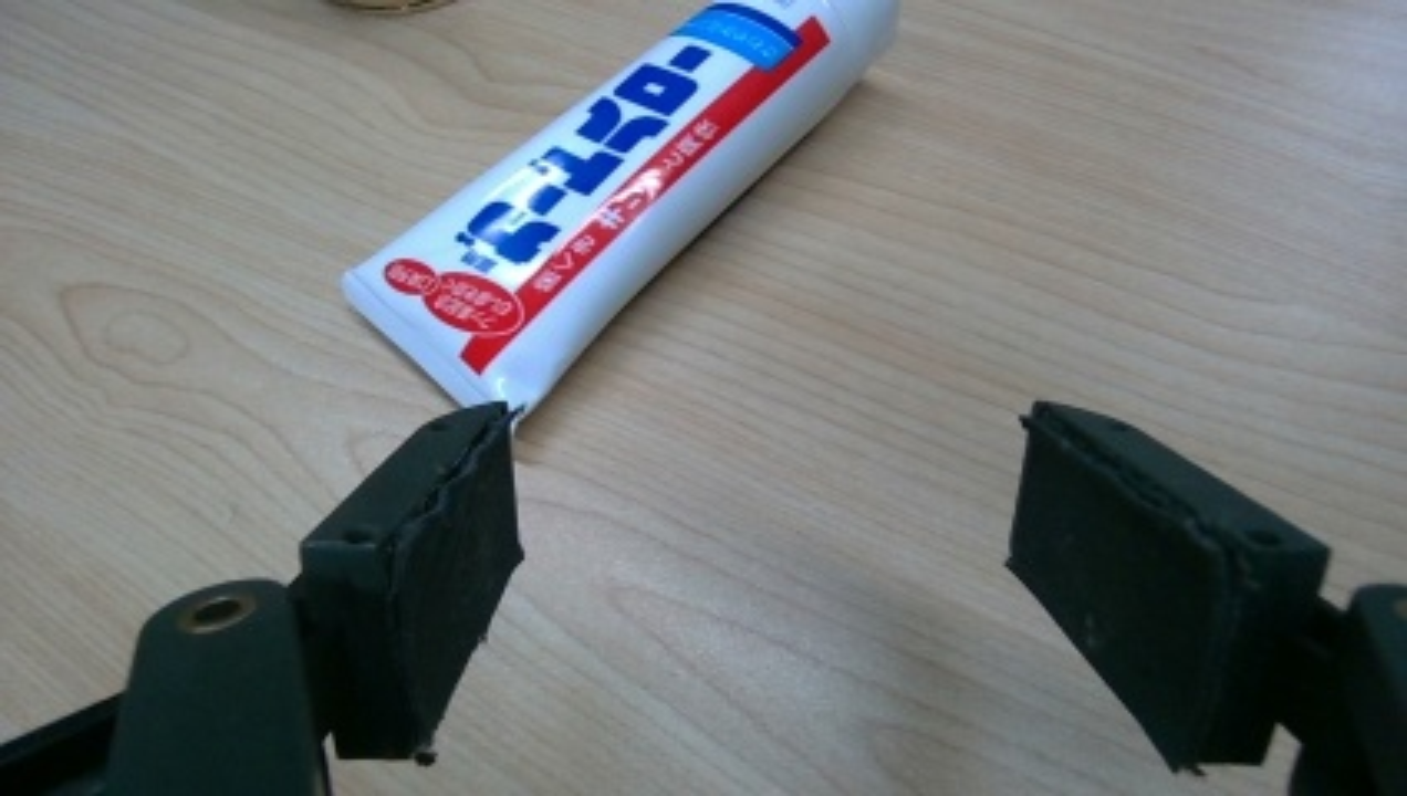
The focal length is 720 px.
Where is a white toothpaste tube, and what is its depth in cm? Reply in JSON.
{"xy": [489, 290], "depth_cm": 15.2}
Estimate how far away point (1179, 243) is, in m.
0.175
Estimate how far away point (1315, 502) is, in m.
0.139
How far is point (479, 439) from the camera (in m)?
0.087
